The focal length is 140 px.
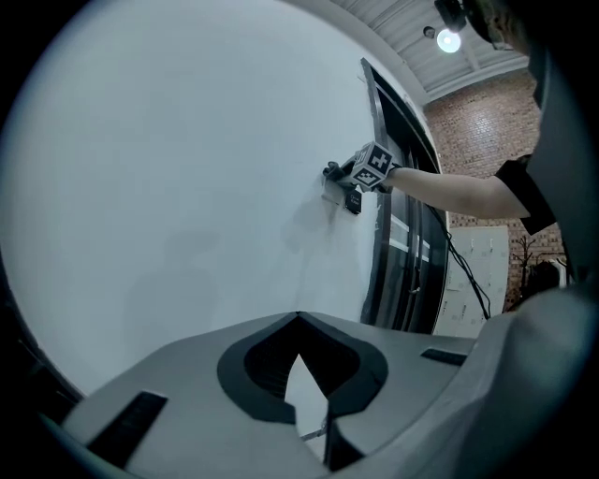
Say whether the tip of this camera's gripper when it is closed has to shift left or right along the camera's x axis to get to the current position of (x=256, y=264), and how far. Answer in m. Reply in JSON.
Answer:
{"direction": "left", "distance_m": 0.108}

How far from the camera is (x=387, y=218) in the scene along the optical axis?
1.740 feet

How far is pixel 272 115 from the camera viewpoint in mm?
355

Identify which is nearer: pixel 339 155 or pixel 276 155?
pixel 276 155

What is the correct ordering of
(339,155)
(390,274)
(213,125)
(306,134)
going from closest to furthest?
(213,125), (306,134), (339,155), (390,274)

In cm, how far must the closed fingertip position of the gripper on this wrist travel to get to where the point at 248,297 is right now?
25.2

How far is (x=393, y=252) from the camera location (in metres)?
0.954

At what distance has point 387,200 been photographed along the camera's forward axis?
540mm

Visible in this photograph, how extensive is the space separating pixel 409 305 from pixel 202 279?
61.79 inches

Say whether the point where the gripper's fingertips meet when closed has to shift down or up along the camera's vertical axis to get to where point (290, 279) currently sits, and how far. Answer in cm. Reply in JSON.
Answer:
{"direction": "down", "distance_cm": 5.8}

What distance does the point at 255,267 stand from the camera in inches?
12.62

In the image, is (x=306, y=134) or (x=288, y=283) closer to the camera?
(x=288, y=283)

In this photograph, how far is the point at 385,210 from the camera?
0.528 m

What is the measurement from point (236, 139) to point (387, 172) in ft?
1.259

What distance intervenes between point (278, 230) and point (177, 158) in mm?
304

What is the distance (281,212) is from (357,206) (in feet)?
0.940

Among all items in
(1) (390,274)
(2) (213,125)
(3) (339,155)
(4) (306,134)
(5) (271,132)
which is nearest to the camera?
(2) (213,125)

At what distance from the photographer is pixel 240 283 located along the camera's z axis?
0.987ft

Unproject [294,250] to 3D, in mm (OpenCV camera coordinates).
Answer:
(-14, 36, 369)

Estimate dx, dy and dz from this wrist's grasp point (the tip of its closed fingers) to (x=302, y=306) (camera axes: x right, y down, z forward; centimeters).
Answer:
(0.1, 14.1, 26.0)

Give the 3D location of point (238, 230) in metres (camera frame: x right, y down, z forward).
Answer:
(-0.140, -0.014, 0.307)

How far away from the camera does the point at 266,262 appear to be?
0.333m

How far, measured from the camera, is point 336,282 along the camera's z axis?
42.9 centimetres

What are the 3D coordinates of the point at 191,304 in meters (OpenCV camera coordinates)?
(-0.236, 0.149, 0.247)

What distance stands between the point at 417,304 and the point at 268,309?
1851 millimetres

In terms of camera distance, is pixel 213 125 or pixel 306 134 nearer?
pixel 213 125

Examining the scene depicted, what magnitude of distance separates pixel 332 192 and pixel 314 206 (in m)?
0.086
